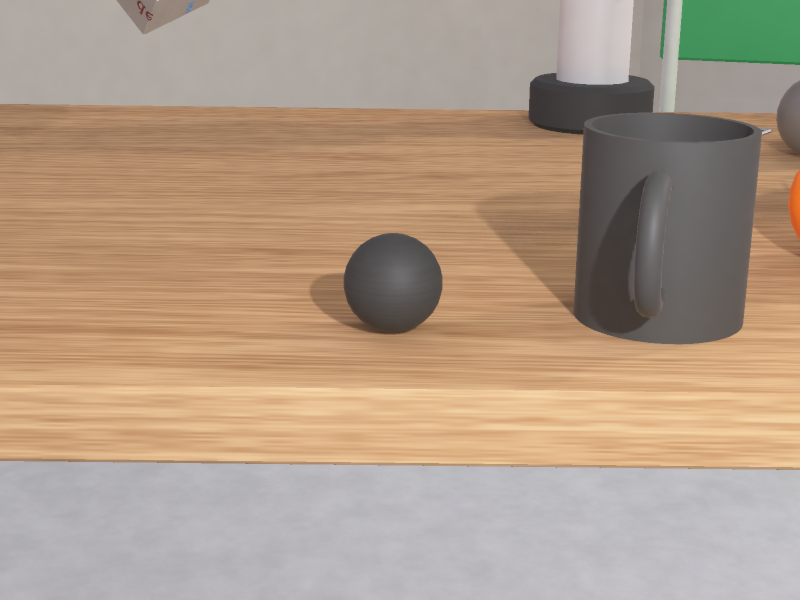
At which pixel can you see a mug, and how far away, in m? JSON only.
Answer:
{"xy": [693, 231], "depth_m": 0.491}

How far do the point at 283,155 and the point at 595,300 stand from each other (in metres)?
0.387

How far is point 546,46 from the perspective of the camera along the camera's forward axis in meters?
4.725

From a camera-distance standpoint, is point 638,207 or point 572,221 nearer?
point 638,207

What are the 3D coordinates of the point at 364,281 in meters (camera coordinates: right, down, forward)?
(-0.014, -0.007, 0.495)

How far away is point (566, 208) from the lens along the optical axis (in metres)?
0.722

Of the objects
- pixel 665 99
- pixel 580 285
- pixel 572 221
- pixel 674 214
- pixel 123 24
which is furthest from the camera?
pixel 123 24

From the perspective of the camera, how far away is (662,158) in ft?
1.588

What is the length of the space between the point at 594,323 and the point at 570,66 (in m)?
0.473

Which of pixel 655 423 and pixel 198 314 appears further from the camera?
pixel 198 314

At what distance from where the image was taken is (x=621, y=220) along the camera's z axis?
498mm

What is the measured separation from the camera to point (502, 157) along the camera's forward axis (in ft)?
2.820

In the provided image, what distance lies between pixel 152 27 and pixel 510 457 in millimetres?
254

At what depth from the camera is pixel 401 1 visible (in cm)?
436.9

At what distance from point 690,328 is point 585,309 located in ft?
0.145

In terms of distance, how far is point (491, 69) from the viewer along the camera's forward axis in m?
4.630

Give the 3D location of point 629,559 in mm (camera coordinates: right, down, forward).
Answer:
(317, 358, 1760)

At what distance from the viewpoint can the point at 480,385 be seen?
46.0 centimetres
